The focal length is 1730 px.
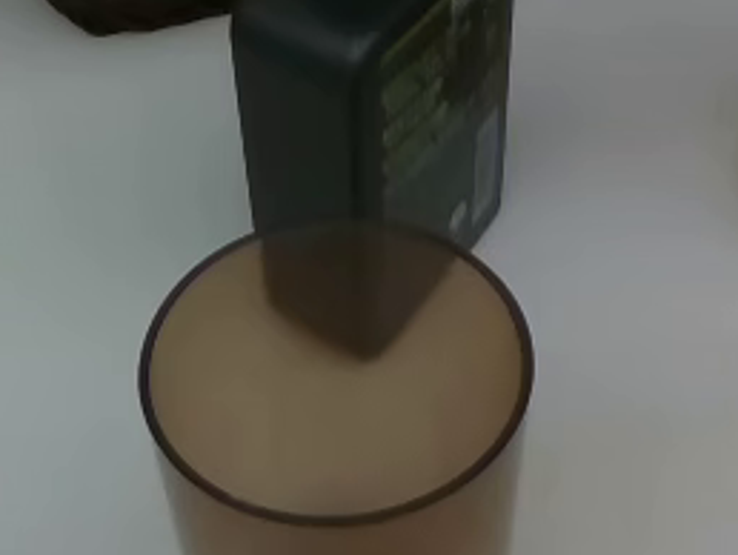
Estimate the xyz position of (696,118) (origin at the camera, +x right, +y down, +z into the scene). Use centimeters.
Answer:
(8.7, -4.2, 49.2)

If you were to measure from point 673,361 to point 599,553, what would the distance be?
0.059 meters

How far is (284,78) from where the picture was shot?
38.0 centimetres

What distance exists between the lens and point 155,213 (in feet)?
1.568

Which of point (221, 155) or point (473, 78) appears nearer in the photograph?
point (473, 78)

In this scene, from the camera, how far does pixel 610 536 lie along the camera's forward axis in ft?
1.330

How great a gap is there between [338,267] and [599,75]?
0.173 metres

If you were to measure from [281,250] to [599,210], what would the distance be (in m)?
0.144

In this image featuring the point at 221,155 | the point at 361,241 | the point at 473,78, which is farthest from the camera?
the point at 221,155

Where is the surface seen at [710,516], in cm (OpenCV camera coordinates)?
(7.7, 5.5, 40.8)

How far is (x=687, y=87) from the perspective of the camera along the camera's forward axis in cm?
49.9

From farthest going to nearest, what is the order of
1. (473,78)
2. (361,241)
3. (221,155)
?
1. (221,155)
2. (473,78)
3. (361,241)

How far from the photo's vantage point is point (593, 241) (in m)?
0.464

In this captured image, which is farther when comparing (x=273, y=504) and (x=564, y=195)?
(x=564, y=195)

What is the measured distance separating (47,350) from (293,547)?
15.4cm

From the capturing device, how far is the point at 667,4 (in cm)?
52.2

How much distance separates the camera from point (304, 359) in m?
0.366

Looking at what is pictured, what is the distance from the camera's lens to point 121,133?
0.499 meters

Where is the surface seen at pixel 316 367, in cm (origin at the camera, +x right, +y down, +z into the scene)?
(-1.1, 1.9, 36.7)

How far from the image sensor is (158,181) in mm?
486

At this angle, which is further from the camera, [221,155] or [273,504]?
[221,155]

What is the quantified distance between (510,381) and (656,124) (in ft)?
0.584

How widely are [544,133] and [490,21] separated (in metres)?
0.086
